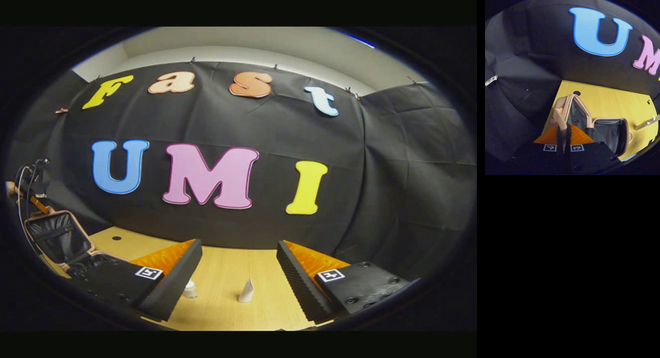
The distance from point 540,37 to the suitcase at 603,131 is 649mm.
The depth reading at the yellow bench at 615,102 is 542mm.
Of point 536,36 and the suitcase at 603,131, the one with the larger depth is the suitcase at 603,131.
